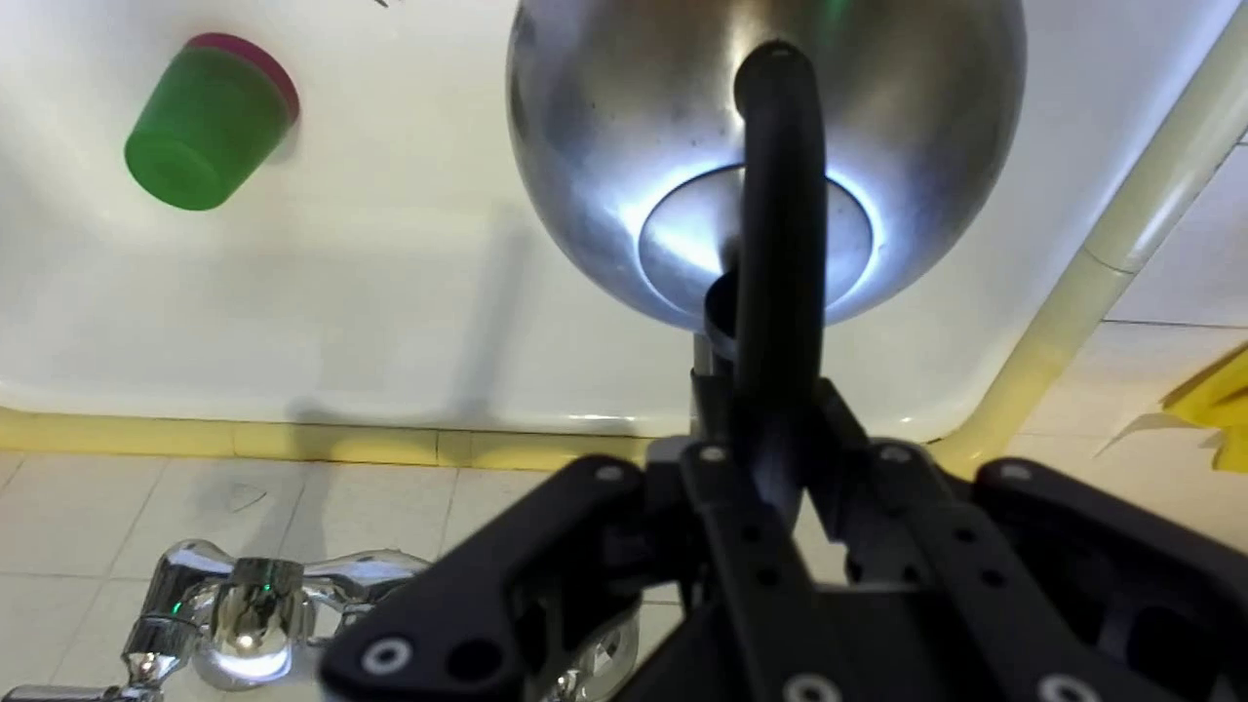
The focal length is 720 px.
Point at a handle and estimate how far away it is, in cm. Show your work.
Location: (781, 233)
Edges: (738, 284), (823, 285)
Apparent size = √((823 − 738)² + (285 − 284)²) = 85 px
True size ≈ 1.7 cm
Distance = focal length × true size / apparent size = 720 × 1.7 / 85 = 14.4 cm
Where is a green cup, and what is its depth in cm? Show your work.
Location: (200, 126)
Edges: (146, 191), (269, 55)
Apparent size = √((269 − 146)² + (191 − 55)²) = 183 px
True size ≈ 11.6 cm
Distance = focal length × true size / apparent size = 720 × 11.6 / 183 = 45.6 cm
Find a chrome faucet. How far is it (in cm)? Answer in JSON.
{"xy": [254, 623], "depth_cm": 35.0}
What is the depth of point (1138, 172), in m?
0.308
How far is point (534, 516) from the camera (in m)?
0.109
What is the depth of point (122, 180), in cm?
54.6
